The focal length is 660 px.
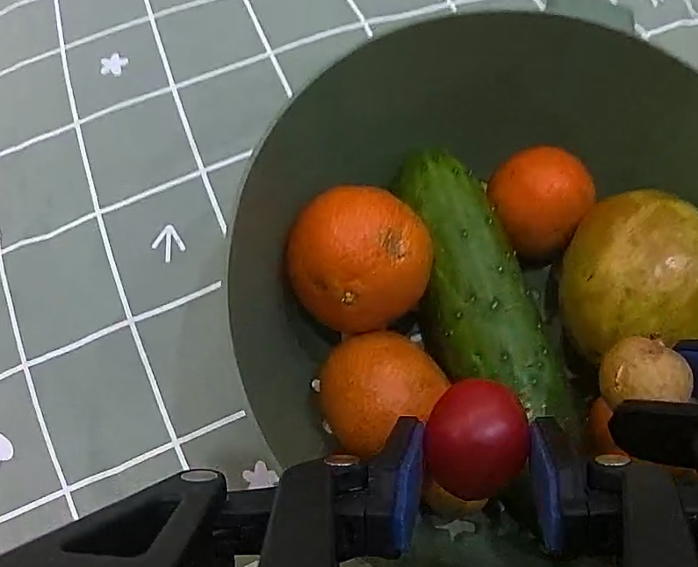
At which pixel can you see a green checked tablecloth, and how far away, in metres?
(41, 183), 0.257 metres

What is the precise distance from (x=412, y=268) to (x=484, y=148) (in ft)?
0.233

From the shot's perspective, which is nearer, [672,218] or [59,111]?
[672,218]

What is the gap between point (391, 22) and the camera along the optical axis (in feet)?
0.969

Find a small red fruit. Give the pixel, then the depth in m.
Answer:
[476, 438], 0.145 m

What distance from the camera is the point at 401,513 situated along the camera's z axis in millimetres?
108

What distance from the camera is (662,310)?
0.186m

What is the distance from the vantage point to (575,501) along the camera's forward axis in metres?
0.102

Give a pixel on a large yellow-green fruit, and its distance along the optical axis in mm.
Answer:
(644,276), 188 mm

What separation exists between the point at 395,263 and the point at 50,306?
14.0 centimetres

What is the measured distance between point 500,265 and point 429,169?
42mm

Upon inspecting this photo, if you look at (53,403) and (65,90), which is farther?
(65,90)

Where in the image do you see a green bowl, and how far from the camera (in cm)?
(569, 78), 21.7 cm

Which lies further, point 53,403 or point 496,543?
point 53,403

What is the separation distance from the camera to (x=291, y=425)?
16.5 centimetres

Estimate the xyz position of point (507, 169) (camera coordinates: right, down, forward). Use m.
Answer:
(0.056, -0.041, 0.228)

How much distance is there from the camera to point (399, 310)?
19.7 centimetres

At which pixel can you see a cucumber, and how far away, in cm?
(476, 279), 20.6 cm

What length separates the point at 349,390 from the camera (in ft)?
0.626

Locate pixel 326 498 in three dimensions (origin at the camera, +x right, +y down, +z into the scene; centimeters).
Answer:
(-0.4, 3.3, 9.7)

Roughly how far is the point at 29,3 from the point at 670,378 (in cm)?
34.3

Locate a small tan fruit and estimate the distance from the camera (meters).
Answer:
[644, 372], 0.157 meters

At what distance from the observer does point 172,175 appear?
260mm
